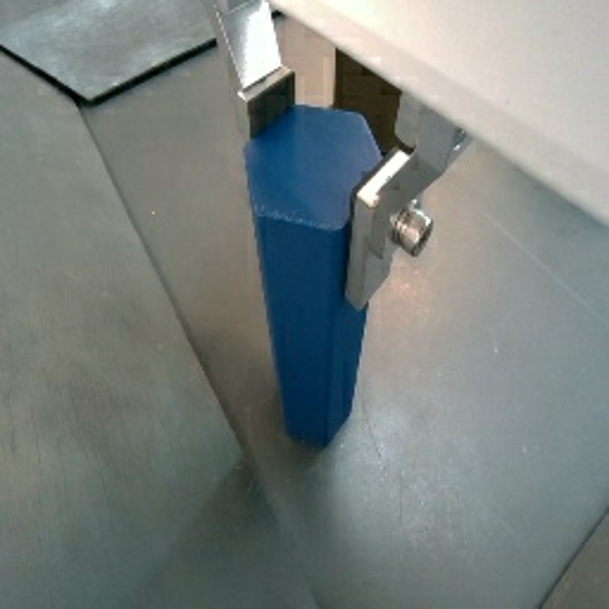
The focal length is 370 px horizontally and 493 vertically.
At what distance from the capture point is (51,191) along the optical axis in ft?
0.902

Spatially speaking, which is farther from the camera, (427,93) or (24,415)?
(24,415)

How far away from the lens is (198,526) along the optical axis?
0.579 ft

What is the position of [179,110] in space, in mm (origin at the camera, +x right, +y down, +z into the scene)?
(-128, -158, 400)

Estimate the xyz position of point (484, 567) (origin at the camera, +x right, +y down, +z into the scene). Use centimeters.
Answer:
(10.2, 10.8, 20.1)

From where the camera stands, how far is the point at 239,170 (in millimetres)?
354

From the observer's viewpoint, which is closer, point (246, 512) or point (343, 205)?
point (343, 205)

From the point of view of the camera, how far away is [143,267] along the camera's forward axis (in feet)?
0.929

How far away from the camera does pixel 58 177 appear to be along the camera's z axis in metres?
0.292

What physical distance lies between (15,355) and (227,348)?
125mm

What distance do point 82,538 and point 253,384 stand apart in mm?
127

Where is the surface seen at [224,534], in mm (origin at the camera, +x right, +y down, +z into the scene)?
(-36, 85, 182)

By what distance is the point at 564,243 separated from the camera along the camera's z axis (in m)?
0.297

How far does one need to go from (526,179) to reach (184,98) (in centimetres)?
35.2

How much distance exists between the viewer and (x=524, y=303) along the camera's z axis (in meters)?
0.274

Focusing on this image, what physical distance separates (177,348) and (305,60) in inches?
12.31

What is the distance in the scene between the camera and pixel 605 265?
286mm

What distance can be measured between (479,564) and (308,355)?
13.7 centimetres

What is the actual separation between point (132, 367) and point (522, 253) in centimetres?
29.3

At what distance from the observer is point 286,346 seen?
16.3 cm

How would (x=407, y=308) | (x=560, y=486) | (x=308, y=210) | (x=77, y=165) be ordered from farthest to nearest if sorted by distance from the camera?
(x=77, y=165)
(x=407, y=308)
(x=560, y=486)
(x=308, y=210)

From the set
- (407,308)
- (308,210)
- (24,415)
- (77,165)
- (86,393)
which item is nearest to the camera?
(308,210)

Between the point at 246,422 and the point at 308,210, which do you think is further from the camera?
the point at 246,422
